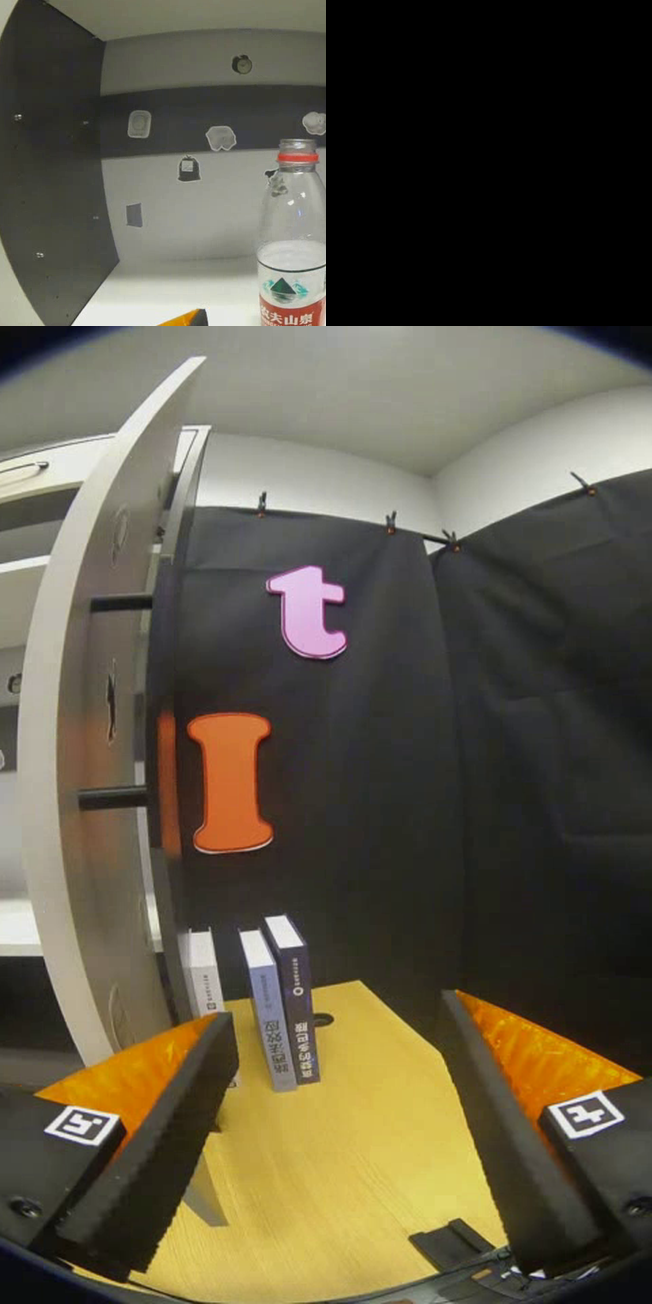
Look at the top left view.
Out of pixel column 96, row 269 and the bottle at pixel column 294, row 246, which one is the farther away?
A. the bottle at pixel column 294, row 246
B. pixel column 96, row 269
B
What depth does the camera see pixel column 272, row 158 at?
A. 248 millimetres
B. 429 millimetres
B
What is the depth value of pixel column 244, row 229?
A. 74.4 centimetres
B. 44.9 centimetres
B
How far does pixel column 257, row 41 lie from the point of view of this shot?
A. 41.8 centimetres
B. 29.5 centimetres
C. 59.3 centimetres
A
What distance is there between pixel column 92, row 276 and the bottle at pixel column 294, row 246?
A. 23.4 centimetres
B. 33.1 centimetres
B
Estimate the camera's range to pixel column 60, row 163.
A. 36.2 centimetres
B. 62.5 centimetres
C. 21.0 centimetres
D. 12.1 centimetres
A
